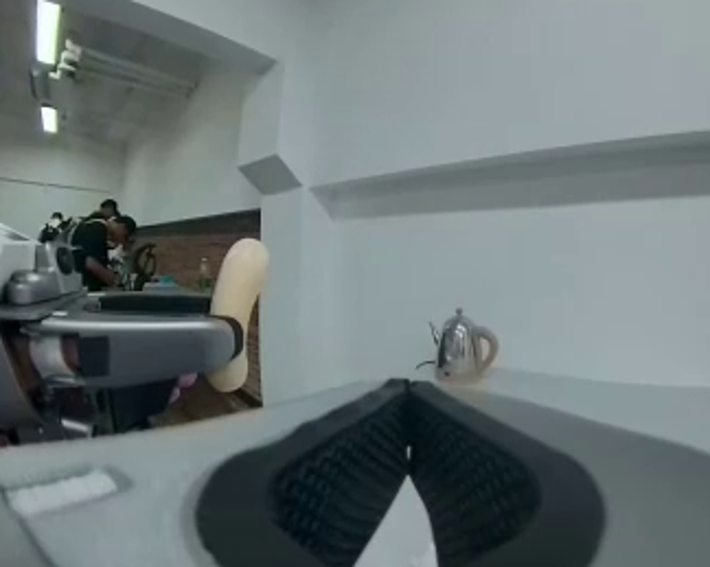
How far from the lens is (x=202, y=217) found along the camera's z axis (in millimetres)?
2701

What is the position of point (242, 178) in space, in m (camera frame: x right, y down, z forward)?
(-0.788, -0.696, 2.174)

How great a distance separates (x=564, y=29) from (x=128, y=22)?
173.0 centimetres

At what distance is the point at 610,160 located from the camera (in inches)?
30.85

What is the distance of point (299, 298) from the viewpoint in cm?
159.0

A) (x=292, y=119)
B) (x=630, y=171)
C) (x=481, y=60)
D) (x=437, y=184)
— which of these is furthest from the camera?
(x=292, y=119)

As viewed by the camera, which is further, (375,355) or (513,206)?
(375,355)

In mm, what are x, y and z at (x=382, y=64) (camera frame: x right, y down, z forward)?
(93, -905, 1186)

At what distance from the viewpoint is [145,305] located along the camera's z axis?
8.75 inches

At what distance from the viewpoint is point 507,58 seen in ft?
2.726

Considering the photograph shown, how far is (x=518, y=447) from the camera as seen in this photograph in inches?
2.79

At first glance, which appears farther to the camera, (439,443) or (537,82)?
(537,82)

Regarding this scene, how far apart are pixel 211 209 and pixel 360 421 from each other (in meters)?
2.765

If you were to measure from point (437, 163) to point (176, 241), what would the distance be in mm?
3350

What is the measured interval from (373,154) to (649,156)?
0.982 meters

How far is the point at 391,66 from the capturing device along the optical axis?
115.4 centimetres

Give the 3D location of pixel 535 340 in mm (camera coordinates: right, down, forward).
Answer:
(594, 208, 1018)

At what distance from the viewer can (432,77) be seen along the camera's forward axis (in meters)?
1.029

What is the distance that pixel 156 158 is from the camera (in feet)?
12.766

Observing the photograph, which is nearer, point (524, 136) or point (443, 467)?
point (443, 467)

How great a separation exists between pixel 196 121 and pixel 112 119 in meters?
3.160

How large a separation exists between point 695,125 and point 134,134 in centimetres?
704.0

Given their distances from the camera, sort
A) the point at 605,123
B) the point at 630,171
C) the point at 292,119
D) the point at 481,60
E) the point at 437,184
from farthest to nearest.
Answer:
the point at 292,119, the point at 437,184, the point at 481,60, the point at 630,171, the point at 605,123
